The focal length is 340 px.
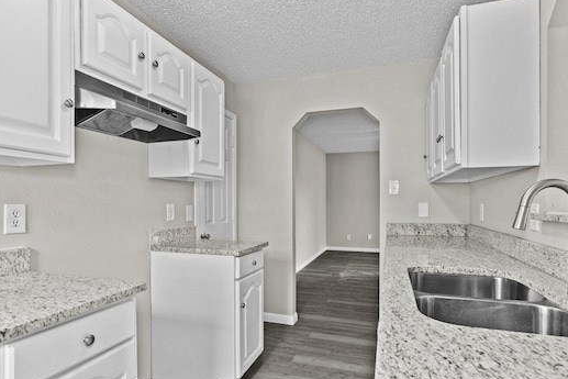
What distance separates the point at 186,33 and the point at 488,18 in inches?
72.9

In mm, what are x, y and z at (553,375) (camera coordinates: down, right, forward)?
(295, 427, 539)

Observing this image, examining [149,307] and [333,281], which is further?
[333,281]

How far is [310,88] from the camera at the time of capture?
3.24m

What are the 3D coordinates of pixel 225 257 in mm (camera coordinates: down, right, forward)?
(409, -348, 2025)

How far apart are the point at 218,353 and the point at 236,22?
2.11m

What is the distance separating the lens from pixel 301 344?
273 centimetres

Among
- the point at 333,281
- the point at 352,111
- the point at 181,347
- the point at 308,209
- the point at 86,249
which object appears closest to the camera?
the point at 86,249

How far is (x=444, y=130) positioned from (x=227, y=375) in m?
1.95

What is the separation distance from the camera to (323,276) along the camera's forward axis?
5.15 meters

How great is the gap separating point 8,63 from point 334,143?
594cm

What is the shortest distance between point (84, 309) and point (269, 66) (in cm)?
253

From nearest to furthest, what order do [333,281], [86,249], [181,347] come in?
[86,249] < [181,347] < [333,281]

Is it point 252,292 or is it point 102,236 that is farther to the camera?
point 252,292

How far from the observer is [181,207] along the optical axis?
8.28ft

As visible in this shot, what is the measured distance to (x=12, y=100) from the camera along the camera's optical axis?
1096 millimetres

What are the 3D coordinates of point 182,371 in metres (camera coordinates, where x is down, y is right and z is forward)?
(1.14, -0.63, 2.07)

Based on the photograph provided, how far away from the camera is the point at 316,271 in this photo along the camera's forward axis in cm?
549

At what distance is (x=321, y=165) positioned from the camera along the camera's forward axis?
7.54m

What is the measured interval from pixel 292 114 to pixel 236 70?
644mm

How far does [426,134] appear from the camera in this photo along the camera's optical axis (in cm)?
282

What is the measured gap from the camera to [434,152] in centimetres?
240
